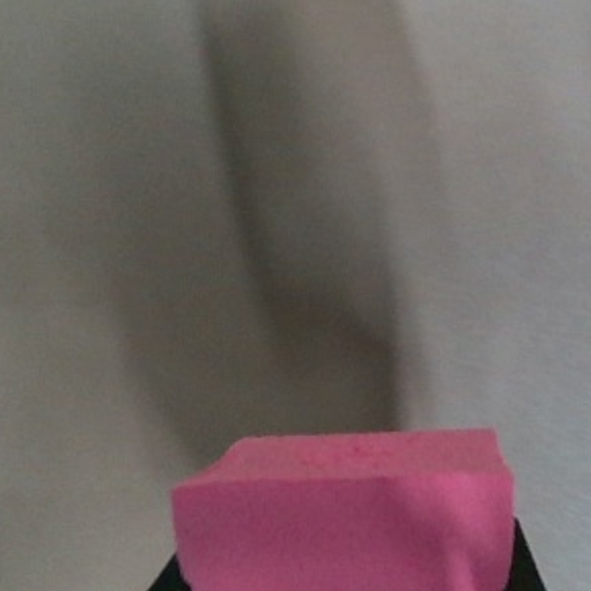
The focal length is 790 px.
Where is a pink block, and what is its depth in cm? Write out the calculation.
Position in the image: (344, 561)
Edges: (193, 589), (502, 589)
Size in the image = 502 − 193 = 309 px
Real size ≈ 5.0 cm
Depth = focal length × real size ÷ size in the image = 790 × 5.0 ÷ 309 = 12.8 cm
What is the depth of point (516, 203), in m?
0.246
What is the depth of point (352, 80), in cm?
24.9
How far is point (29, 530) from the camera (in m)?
0.241
